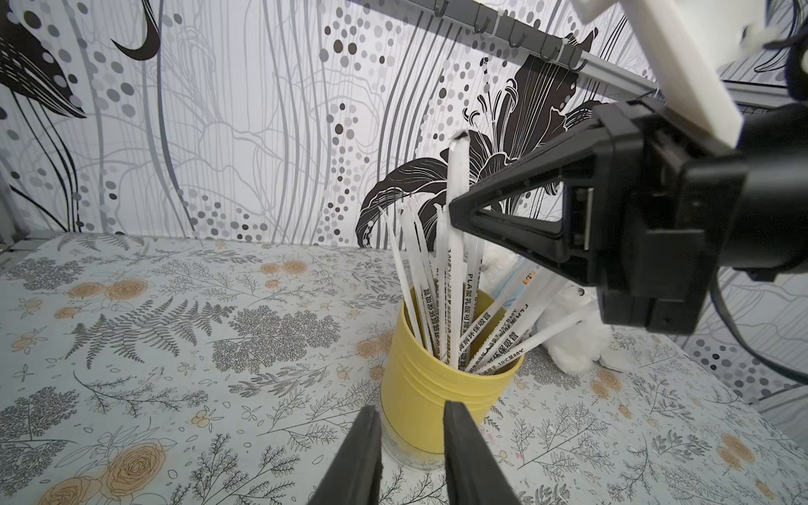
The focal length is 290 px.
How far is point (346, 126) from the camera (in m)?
0.513
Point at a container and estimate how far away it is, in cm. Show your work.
Position in the image: (419, 383)
Edges: (386, 365), (488, 410)
Apparent size = √((488 - 386)² + (410 - 365)²) = 111 px
Physical size ≈ 9.4 cm
Distance = focal length × physical size / apparent size = 290 × 9.4 / 111 = 24.6 cm
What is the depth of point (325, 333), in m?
0.404
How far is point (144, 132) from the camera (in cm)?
43.0
